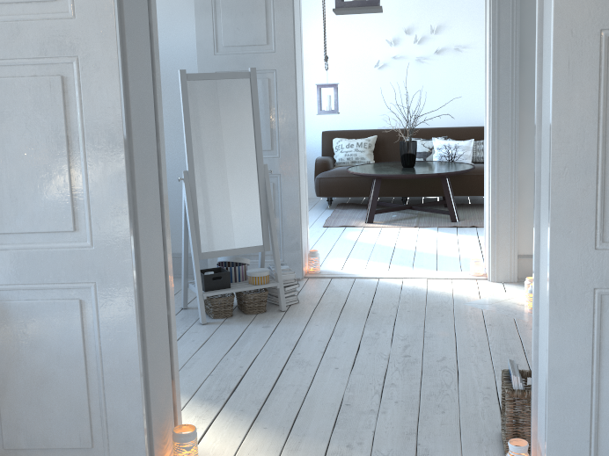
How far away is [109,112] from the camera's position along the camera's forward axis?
240 centimetres

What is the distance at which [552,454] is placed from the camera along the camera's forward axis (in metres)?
2.36

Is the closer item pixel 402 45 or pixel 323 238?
pixel 323 238

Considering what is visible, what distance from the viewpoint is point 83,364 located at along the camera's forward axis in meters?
2.55

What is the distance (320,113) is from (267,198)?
3361 mm

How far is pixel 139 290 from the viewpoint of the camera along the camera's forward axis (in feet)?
8.48

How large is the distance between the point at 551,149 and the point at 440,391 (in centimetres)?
163

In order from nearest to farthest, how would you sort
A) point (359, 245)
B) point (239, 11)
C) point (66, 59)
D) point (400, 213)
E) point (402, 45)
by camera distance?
point (66, 59) < point (239, 11) < point (359, 245) < point (400, 213) < point (402, 45)

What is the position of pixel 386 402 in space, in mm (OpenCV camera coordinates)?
(354, 755, 3397)

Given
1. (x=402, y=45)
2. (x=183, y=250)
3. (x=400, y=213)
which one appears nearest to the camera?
(x=183, y=250)

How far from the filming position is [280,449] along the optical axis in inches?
118

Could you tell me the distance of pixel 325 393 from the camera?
353 cm

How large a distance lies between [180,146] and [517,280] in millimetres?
2542

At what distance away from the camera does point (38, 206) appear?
8.06ft

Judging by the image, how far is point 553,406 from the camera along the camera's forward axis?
2329mm

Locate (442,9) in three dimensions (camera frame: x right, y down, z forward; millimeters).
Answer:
(1573, -2507, 8937)

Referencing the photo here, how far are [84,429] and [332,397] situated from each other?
4.06 feet

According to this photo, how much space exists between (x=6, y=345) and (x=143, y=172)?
0.72 m

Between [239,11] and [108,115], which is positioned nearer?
[108,115]

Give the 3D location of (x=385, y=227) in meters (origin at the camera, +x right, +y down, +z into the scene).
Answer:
(0.78, -0.01, 7.49)

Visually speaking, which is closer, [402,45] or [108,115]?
[108,115]

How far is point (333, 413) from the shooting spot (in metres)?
3.31

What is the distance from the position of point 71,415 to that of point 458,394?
170 centimetres
